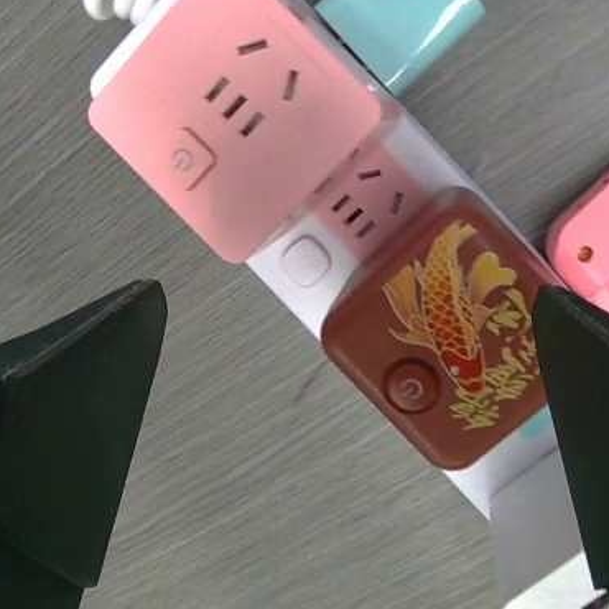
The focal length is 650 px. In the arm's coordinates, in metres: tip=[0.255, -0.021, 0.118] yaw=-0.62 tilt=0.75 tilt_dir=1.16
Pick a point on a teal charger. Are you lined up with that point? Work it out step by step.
Teal charger: at (399, 28)
Where the gripper would land if lowered vertically: (362, 271)
Offset right in the picture ≈ 0.002 m
Offset up in the picture ≈ 0.070 m
Picture right, in the arm's axes = (cos(yaw), sin(yaw)) = (cos(-0.62), sin(-0.62)) = (0.814, -0.581)
Picture up, in the arm's axes = (-sin(yaw), cos(yaw)) = (0.581, 0.814)
Move = offset right × picture right + offset up × picture up = 0.002 × (0.814, -0.581) + 0.070 × (0.581, 0.814) = (0.042, 0.056) m
Goal = tip + move = (0.255, -0.021) + (0.042, 0.056) = (0.297, 0.035) m
Length of the move = √(0.042² + 0.056²) = 0.070 m
Lined up (within 0.02 m)? 0.070 ≥ 0.02, so no
